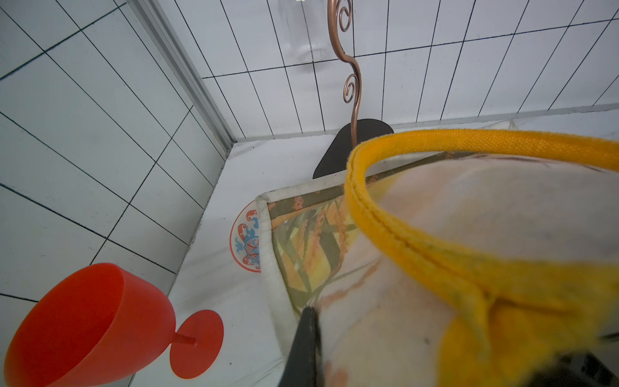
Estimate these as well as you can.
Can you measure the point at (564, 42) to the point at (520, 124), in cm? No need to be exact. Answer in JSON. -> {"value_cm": 13}
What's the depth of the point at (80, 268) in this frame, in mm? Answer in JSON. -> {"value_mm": 267}
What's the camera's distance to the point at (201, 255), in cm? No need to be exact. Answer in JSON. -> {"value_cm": 36}
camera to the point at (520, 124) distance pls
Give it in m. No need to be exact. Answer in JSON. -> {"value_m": 0.42}
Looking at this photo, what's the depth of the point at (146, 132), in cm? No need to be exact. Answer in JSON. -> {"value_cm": 36}
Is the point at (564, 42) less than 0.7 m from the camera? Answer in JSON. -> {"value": true}
